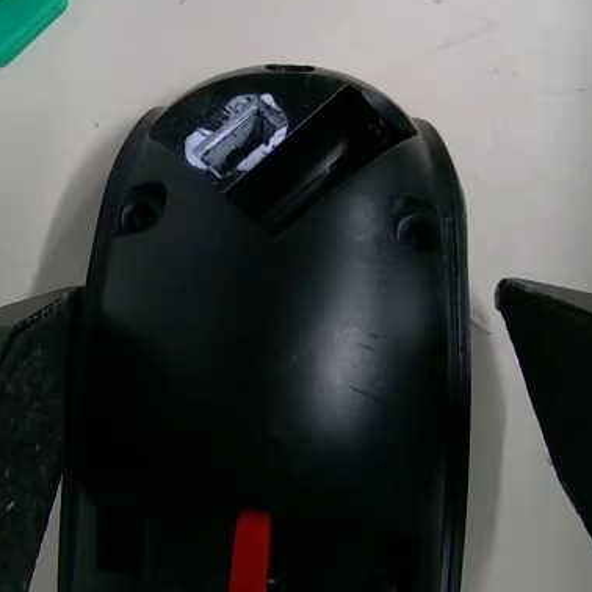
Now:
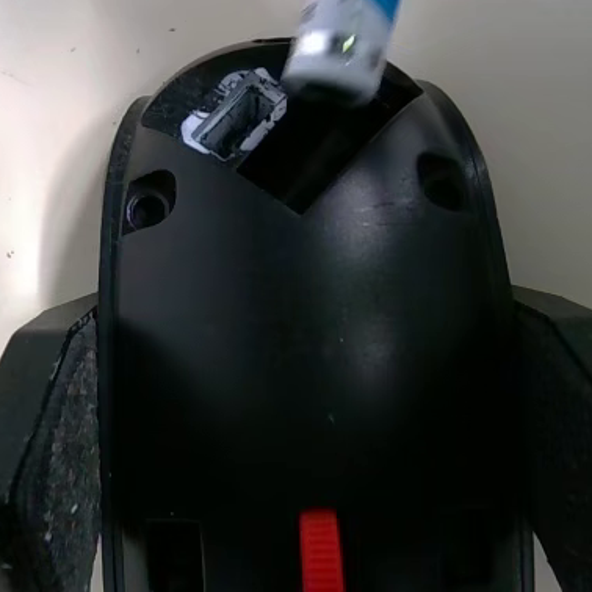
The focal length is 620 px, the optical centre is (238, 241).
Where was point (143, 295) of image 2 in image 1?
moved
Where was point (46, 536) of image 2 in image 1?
on the gripper
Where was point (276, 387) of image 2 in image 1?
moved
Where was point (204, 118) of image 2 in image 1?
moved
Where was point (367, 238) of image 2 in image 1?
moved
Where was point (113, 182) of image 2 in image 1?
on the gripper
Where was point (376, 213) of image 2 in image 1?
moved
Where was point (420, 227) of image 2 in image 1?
moved
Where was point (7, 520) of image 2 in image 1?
on the gripper
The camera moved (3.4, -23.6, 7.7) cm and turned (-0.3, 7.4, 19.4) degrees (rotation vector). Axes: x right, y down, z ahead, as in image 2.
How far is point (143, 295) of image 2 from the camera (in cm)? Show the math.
In image 1: it moved, so can't triangulate
Estimated depth ≈ 8.2 cm
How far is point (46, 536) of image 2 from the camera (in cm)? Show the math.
In image 1: it moves with the camera, so can't triangulate
Estimated depth ≈ 6.0 cm
